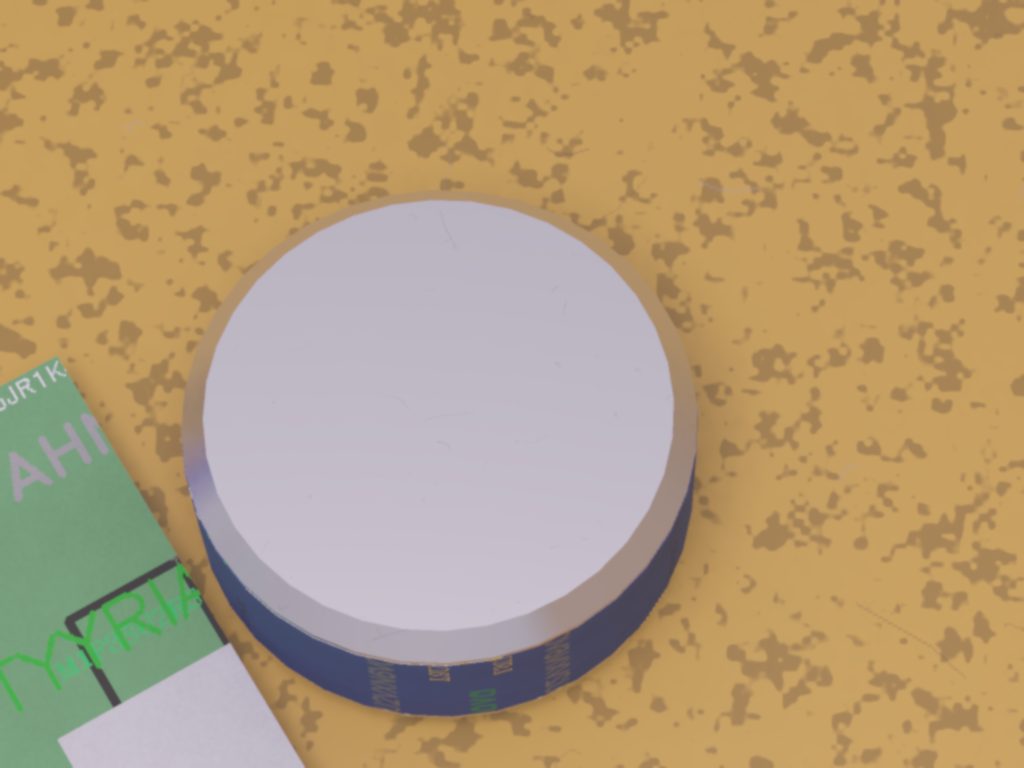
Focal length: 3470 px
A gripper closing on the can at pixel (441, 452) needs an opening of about 0.084 meters.
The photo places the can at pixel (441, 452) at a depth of 0.564 meters.
